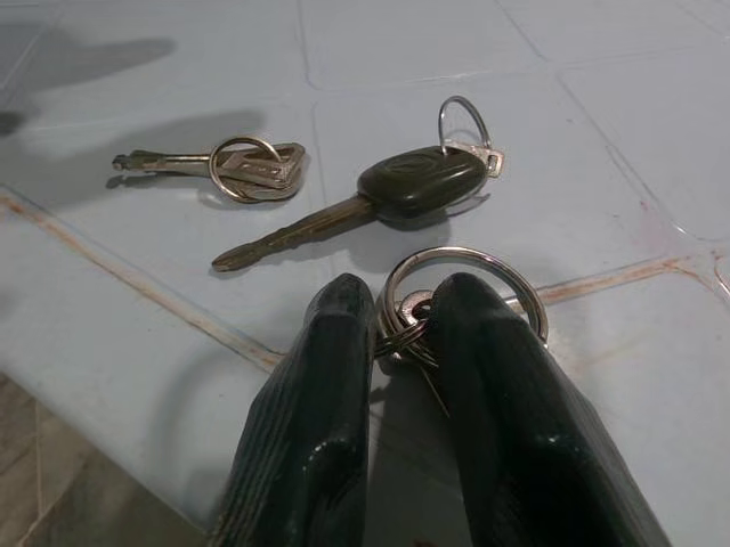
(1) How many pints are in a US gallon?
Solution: 8 pints
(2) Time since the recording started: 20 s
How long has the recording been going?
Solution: 20 seconds
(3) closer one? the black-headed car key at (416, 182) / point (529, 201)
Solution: Comparing the black-headed car key at (416, 182) and point (529, 201), the smaller distance from the camera belongs to the black-headed car key at (416, 182).
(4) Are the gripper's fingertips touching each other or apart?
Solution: Slightly apart
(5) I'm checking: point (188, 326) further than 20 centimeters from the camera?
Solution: Nope
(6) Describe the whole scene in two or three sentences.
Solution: Several keys with metal rings lie on a white tiled surface that has brownish stains along some of its joints. Two dark gripper fingers come in from the bottom of the view, around a large metal ring. A brownish floor is visible past the surface's edge at the lower left.
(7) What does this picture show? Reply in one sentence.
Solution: A dark two-fingered gripper reaches for a metal ring on a white tiled surface, with keys lying nearby.
